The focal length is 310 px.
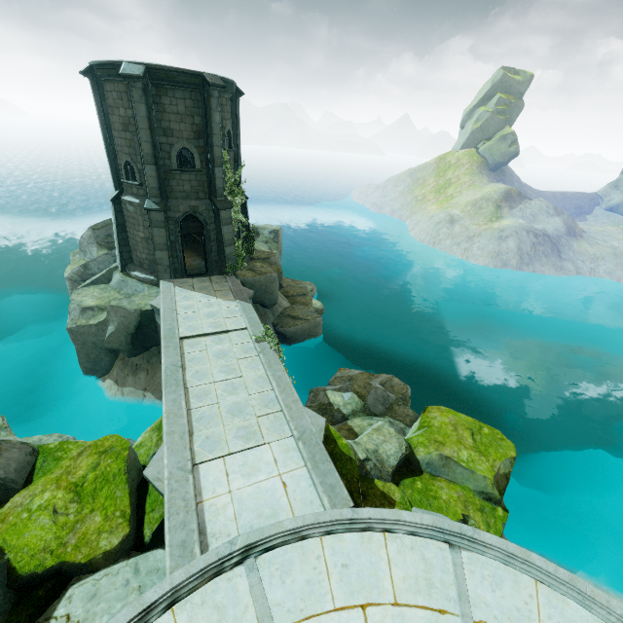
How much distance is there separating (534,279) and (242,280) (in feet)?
121

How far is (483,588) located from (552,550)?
28.8ft

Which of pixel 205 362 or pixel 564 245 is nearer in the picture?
pixel 205 362

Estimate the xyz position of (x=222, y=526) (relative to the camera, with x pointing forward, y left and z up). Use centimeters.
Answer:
(714, 204, -492)

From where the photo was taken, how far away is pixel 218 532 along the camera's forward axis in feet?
23.0

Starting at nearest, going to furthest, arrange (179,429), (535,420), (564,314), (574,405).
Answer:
(179,429) < (535,420) < (574,405) < (564,314)

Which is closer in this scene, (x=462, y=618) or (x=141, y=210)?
(x=462, y=618)

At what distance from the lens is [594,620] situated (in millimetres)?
6125

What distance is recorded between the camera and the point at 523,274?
38.4 m

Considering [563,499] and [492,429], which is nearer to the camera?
[492,429]

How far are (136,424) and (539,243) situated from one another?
47.3m

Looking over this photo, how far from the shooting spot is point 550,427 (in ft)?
80.2

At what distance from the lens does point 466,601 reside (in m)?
6.20

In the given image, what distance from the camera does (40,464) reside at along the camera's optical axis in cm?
873

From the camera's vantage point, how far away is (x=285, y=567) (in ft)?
21.3

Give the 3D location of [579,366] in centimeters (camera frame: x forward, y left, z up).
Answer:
(2933, -2525, -518)

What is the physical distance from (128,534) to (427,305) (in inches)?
1379

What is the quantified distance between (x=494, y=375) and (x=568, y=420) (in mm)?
6629

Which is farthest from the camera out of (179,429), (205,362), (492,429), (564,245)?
(564,245)

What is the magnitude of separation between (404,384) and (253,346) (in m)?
9.61

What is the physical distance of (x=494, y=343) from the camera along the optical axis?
110 ft

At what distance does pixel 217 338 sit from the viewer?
1337cm

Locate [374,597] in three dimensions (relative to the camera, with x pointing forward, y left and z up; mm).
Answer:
(6176, -1245, -5664)
